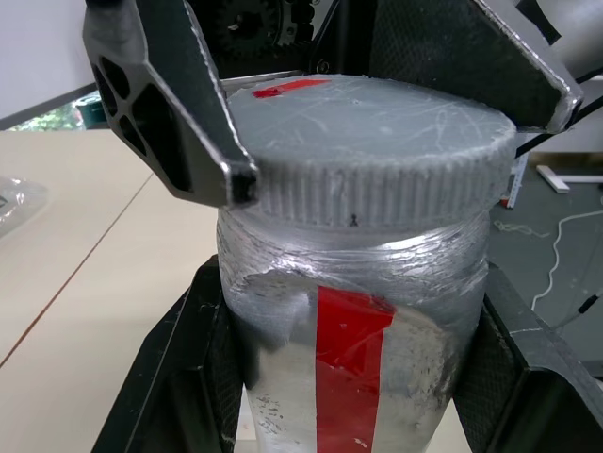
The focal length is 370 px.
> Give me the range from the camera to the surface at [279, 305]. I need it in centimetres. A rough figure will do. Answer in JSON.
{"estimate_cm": 6}
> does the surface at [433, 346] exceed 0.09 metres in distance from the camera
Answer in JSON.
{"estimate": false}
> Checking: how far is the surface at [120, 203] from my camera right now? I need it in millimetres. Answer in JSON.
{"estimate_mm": 445}
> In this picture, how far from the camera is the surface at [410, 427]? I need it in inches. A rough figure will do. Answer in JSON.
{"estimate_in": 3}
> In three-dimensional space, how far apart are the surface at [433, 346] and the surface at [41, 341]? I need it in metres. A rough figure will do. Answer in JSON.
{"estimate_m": 0.32}
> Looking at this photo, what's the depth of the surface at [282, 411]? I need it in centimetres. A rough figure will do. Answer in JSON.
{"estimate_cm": 7}
